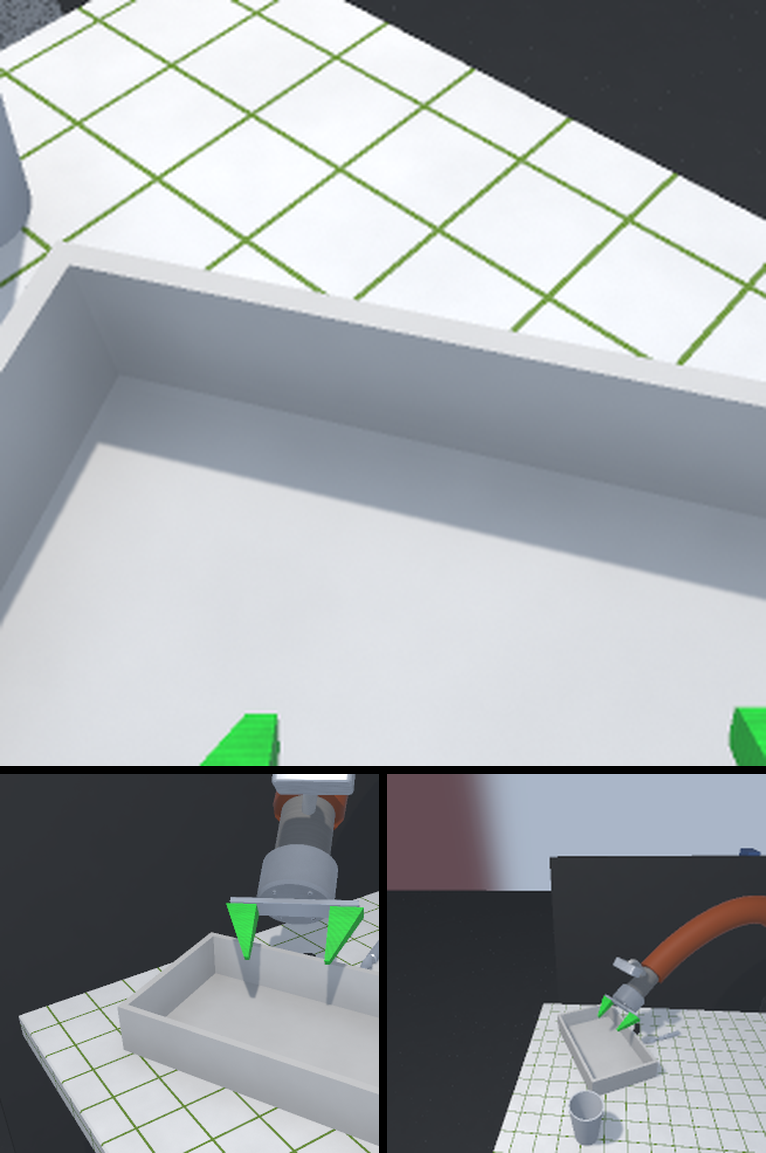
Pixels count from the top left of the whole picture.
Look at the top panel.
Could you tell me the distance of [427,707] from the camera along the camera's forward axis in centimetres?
22.1

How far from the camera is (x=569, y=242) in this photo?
0.312 m

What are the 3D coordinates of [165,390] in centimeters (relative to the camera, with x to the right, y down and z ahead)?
(-6.4, 0.3, 27.8)

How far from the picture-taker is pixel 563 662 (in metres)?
0.226

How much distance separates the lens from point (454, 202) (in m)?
0.325

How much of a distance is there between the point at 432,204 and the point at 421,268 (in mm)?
30

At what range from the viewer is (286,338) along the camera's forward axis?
242 millimetres

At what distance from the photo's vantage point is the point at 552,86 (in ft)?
5.609

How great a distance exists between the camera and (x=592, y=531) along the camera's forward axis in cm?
24.6

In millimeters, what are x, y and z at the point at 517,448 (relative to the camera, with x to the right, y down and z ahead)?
(37, 18, 253)

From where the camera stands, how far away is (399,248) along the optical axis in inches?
12.32

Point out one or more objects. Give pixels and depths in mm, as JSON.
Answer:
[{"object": "bin", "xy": [451, 624], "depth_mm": 232}]

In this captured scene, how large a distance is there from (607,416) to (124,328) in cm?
13.3

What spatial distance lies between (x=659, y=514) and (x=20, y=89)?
289 millimetres
